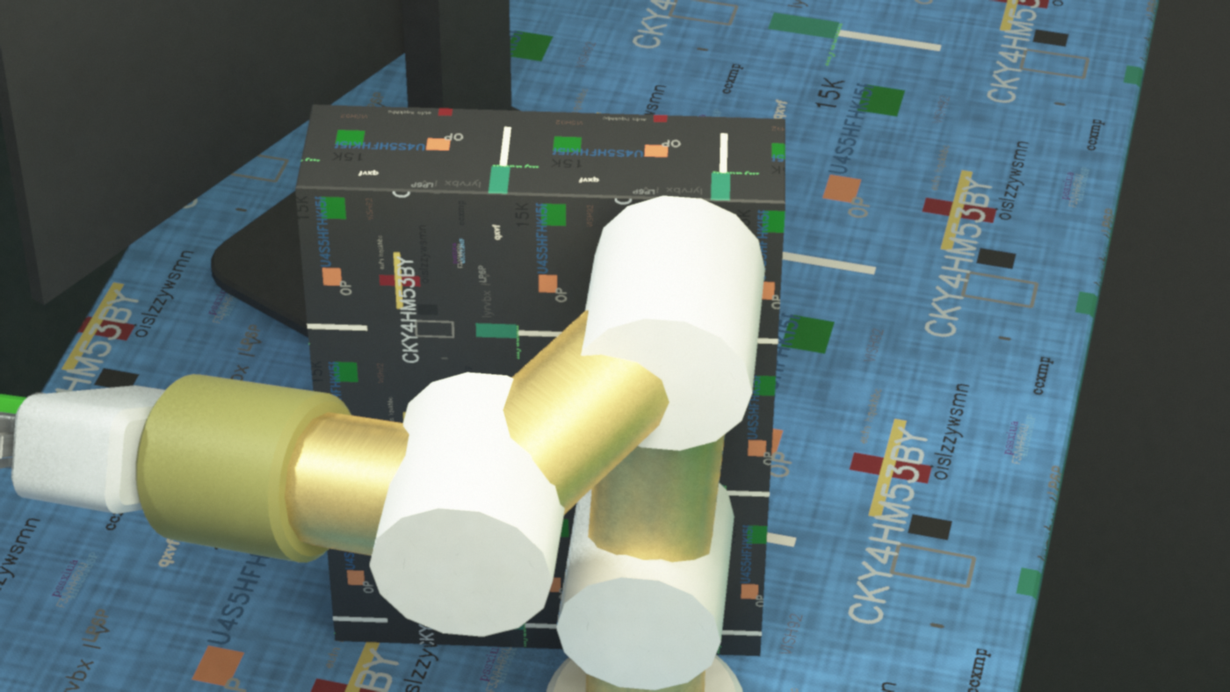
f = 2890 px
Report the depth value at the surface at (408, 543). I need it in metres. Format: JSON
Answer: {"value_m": 1.09}
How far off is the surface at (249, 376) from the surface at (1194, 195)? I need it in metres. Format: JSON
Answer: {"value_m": 1.76}
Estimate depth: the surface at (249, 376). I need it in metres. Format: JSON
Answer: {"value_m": 1.52}
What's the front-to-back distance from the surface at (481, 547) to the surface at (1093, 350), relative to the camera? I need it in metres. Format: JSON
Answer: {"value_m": 1.80}
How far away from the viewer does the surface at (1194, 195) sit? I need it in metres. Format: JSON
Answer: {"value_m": 3.08}
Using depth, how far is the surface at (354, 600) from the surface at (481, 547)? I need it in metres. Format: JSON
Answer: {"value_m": 0.29}
